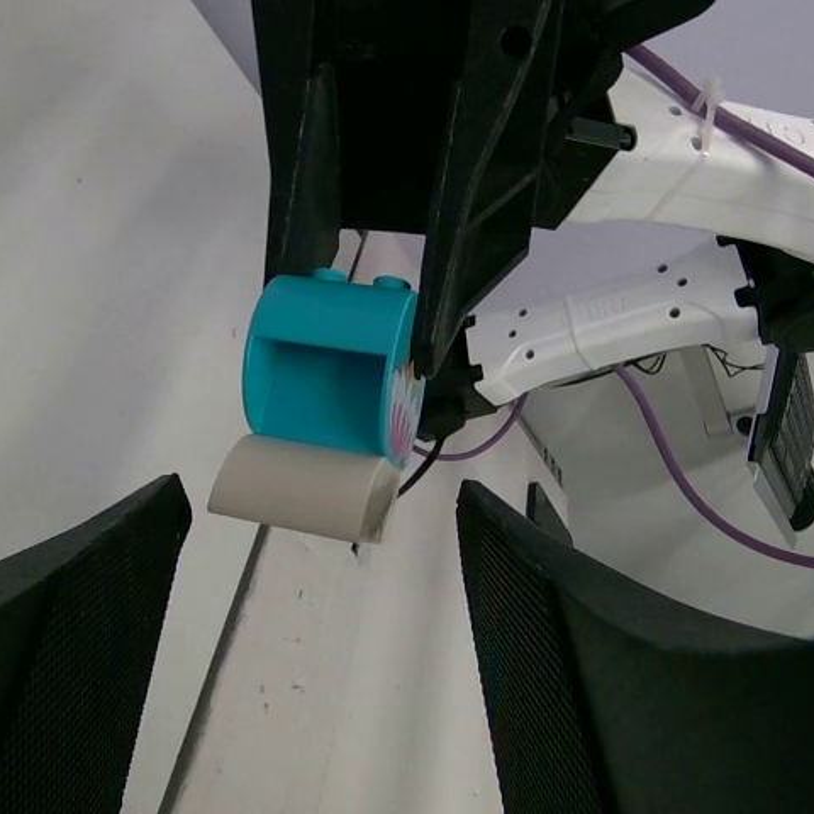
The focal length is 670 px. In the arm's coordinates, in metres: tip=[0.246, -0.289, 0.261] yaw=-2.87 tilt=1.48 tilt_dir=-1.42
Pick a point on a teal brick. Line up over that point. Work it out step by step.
Teal brick: at (321, 382)
Spot straight below the gripper: (317, 490)
Offset right in the picture ≈ -0.014 m
Offset up in the picture ≈ 0.017 m
Picture right, in the arm's axes = (cos(yaw), sin(yaw)) = (cos(-2.87), sin(-2.87)) = (-0.963, -0.268)
Picture up, in the arm's axes = (-sin(yaw), cos(yaw)) = (0.268, -0.963)
Move = offset right × picture right + offset up × picture up = -0.014 × (-0.963, -0.268) + 0.017 × (0.268, -0.963) = (0.018, -0.013) m
Target = tip + move = (0.246, -0.289) + (0.018, -0.013) = (0.264, -0.302) m
Distance to move = √(0.018² + (-0.013)²) = 0.022 m
Already lined up (within 0.02 m)? 0.022 ≥ 0.02, so no
